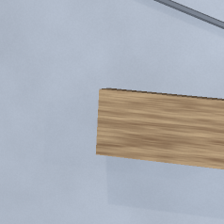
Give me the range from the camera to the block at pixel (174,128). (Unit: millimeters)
149 mm
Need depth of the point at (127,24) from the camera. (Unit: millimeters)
168 mm
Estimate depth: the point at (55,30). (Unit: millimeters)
177 mm
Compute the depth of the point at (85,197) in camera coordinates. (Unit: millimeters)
183 mm
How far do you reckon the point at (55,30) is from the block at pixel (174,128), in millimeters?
79 mm
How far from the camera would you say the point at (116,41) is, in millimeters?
170 mm
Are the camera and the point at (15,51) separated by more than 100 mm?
yes
